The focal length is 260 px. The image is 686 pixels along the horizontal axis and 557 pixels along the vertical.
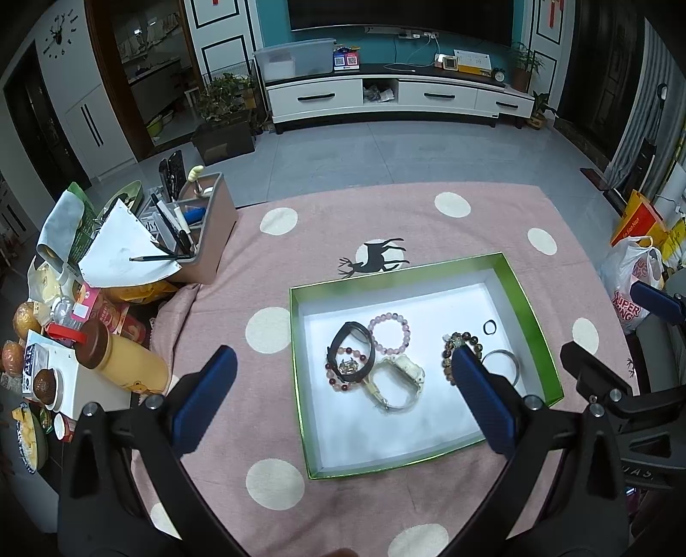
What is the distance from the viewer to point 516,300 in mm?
281

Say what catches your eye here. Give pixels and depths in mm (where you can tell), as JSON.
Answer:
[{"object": "yellow bottle", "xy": [128, 364], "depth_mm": 234}, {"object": "brown beads", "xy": [472, 340]}, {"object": "pink desk organizer", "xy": [206, 240], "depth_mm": 366}, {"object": "green-rimmed box", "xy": [528, 309], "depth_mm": 256}]

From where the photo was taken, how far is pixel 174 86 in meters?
2.23

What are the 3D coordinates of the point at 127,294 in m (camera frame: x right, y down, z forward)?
(-0.306, 0.032, 0.282)

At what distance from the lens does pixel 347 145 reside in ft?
4.76

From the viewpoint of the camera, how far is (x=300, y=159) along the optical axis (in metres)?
1.40

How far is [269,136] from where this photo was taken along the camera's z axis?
1616mm

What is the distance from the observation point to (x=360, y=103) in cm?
147.5

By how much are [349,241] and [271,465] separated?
0.35 m

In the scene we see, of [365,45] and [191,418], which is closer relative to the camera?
[191,418]

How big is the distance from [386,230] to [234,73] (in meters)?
1.84

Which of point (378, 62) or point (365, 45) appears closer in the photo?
point (365, 45)

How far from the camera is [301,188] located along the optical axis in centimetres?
124.1

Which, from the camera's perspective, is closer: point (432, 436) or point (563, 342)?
point (432, 436)

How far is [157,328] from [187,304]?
0.07 metres

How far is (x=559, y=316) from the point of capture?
312mm

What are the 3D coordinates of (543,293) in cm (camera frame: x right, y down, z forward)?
(32.8, 3.6, 33.9)

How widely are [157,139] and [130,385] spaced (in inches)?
118.82
